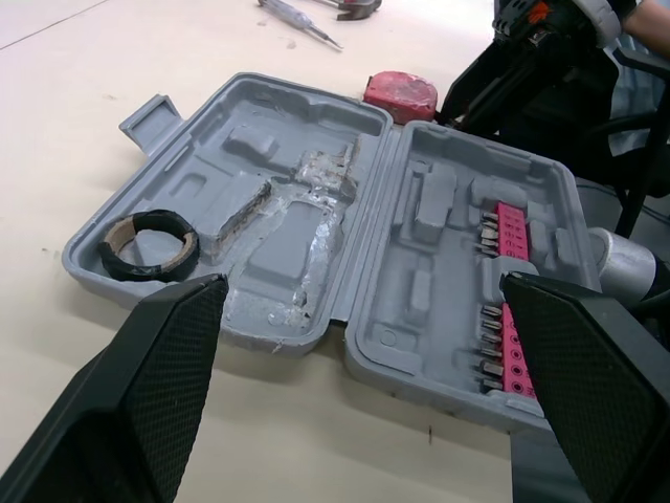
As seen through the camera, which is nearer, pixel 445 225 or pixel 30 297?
pixel 30 297

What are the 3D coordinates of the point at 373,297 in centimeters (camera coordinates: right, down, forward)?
(1.8, 1.9, 18.5)

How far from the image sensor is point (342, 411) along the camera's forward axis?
0.163 meters

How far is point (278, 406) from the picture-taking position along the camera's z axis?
161 mm

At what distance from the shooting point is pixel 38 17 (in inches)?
14.13

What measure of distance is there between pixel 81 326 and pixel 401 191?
0.173 metres

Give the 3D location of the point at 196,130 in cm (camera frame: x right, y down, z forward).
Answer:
(-8.2, -7.4, 24.6)

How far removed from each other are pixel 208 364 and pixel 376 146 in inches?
8.29

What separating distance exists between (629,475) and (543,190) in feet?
0.815

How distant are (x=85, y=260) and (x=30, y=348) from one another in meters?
0.040

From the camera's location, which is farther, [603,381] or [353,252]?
[353,252]

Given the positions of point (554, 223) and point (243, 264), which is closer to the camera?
point (243, 264)

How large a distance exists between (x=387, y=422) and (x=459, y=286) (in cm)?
7.7

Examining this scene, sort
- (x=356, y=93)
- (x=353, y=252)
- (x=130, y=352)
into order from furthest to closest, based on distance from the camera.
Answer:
(x=356, y=93), (x=353, y=252), (x=130, y=352)

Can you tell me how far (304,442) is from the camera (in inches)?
6.02

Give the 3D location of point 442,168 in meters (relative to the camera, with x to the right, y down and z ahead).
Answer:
(0.068, -0.054, 0.258)

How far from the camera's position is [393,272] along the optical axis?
20.1cm

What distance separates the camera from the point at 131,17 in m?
0.382

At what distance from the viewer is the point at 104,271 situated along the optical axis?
0.593 ft

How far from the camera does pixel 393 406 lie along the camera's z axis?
0.547 feet

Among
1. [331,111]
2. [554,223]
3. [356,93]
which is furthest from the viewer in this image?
[356,93]

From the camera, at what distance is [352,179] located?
0.805 feet

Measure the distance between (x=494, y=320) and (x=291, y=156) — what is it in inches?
5.88
